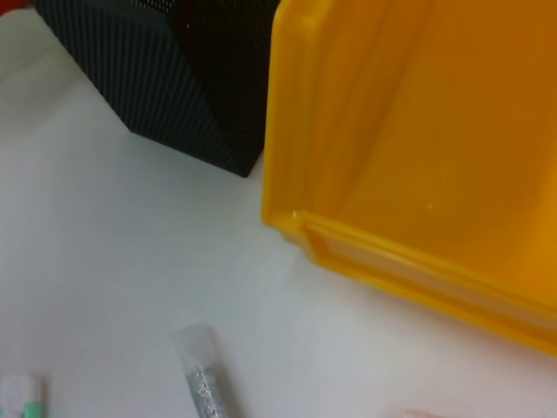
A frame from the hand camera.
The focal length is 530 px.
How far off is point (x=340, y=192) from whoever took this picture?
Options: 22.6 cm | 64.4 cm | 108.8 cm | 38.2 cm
22.6 cm
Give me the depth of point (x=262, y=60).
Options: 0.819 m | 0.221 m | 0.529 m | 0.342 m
0.221 m
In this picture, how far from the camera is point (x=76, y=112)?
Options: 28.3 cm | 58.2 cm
28.3 cm
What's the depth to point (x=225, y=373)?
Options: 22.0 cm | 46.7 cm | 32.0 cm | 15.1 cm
22.0 cm
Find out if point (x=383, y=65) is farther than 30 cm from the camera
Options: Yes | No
No
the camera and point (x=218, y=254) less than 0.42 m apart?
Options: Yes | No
Yes
